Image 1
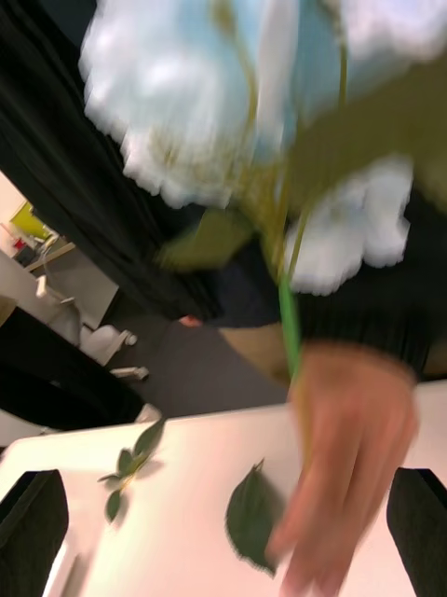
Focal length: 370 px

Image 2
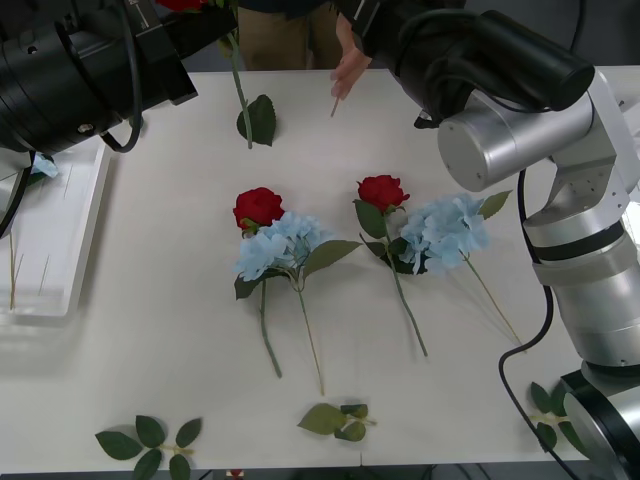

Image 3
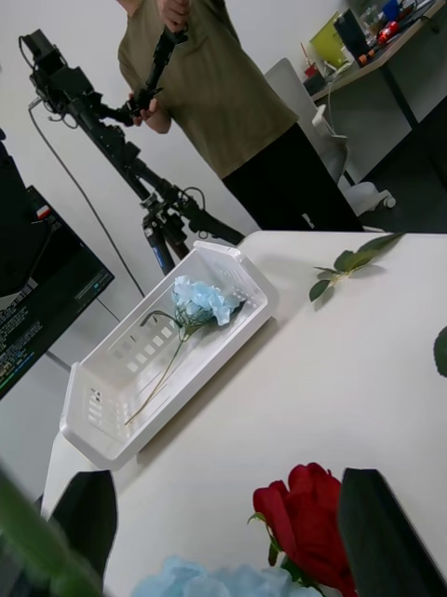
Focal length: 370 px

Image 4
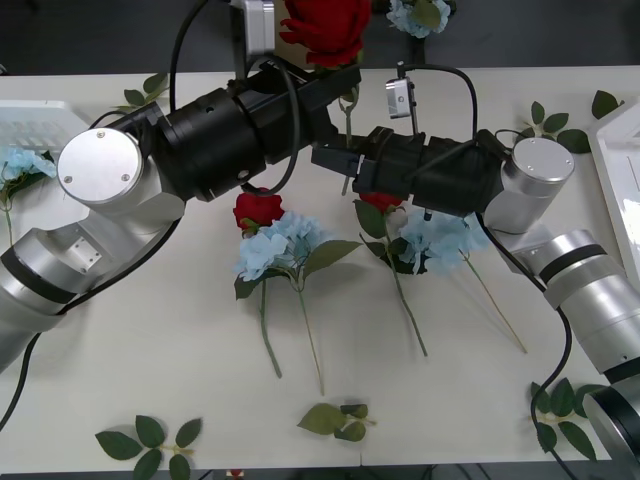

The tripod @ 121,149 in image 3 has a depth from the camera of 34 inches.
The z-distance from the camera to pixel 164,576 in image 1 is 17 inches.
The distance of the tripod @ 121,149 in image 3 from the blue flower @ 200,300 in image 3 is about 19 inches.
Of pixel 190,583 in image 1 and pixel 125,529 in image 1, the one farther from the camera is pixel 125,529 in image 1.
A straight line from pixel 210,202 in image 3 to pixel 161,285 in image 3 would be 62 inches long.
